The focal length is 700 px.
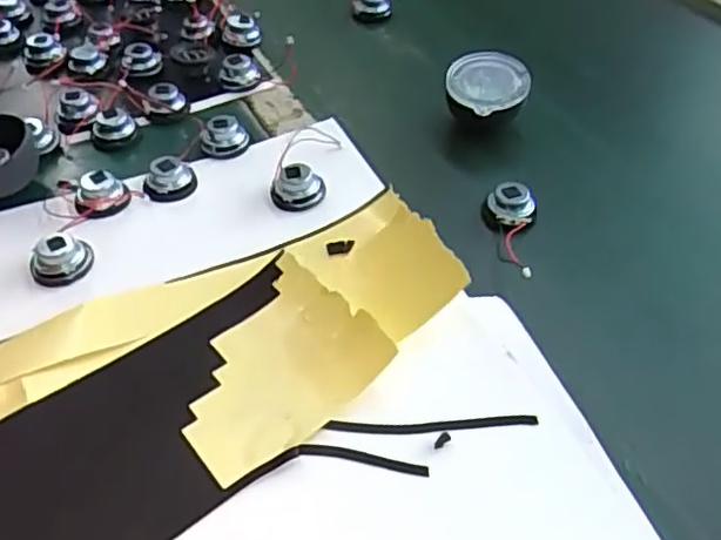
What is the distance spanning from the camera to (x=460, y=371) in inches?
14.51

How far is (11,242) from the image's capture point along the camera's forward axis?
0.454 metres

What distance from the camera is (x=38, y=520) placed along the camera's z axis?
1.045ft

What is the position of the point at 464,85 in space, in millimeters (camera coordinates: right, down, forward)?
(79, -141, 539)

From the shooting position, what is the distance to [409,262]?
401 mm

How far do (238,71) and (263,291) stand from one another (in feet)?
0.795

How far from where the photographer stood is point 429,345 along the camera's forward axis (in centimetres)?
37.9

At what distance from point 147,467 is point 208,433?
32mm

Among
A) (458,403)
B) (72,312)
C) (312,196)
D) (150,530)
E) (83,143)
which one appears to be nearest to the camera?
(150,530)

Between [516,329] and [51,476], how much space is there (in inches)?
9.80

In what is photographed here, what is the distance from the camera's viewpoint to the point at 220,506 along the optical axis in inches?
12.78

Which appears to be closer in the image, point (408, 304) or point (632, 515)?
point (632, 515)

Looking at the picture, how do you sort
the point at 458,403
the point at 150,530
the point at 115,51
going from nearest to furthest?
the point at 150,530 → the point at 458,403 → the point at 115,51

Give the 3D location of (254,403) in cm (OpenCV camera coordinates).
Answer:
(-5.5, 6.9, 36.3)

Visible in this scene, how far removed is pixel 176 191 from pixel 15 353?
0.153 m

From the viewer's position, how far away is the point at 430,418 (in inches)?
13.97

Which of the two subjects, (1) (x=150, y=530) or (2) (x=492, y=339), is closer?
(1) (x=150, y=530)

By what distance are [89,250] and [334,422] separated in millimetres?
199

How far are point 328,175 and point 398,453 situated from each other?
220 millimetres

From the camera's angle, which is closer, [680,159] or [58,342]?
[58,342]

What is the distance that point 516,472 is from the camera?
0.336 metres

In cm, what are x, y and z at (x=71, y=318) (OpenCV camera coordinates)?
(-16.4, 2.8, 39.8)

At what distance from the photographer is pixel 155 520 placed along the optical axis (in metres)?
0.321
